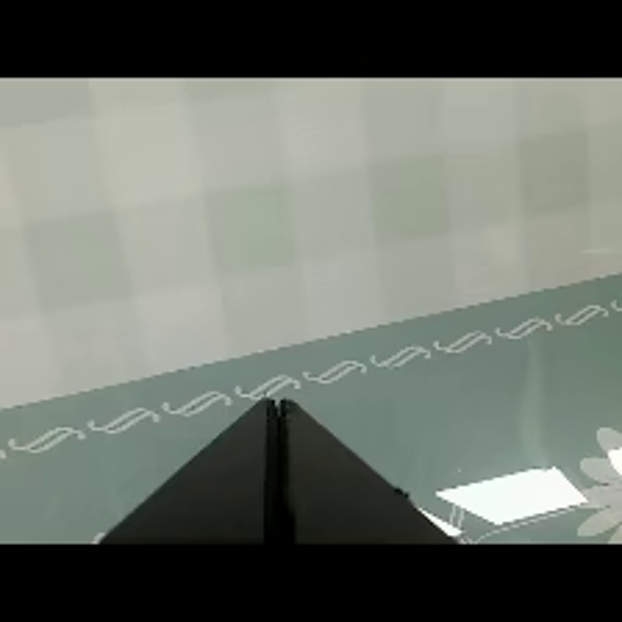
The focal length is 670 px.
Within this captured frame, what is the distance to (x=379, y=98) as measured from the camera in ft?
1.02

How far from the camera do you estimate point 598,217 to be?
35.4cm

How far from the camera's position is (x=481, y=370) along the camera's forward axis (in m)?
0.36

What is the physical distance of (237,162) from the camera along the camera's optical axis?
0.30 meters

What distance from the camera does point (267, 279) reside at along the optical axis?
31.7 cm

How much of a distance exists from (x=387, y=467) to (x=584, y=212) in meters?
0.17

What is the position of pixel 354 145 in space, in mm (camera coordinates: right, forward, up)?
(30, 313, 83)

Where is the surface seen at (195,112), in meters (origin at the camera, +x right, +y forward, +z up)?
(-0.041, 0.293, 0.092)

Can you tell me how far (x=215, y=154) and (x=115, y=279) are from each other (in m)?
0.07

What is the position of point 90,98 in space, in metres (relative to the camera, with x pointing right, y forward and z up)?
(-0.084, 0.282, 0.094)

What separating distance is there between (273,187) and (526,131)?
0.13 meters

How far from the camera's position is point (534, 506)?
0.38 metres

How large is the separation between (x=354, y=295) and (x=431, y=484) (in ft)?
0.38

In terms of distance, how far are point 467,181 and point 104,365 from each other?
0.646 ft

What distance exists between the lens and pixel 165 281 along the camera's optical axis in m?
0.31

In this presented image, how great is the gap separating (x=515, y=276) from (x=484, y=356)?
4.5cm

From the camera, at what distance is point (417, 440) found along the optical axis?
355 mm

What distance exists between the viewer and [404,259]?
1.089 ft
